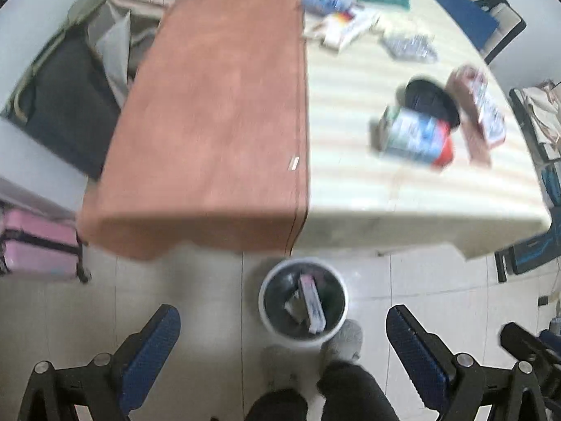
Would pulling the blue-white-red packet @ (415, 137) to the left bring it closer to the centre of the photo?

Yes

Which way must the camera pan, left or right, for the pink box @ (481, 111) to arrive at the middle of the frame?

Right

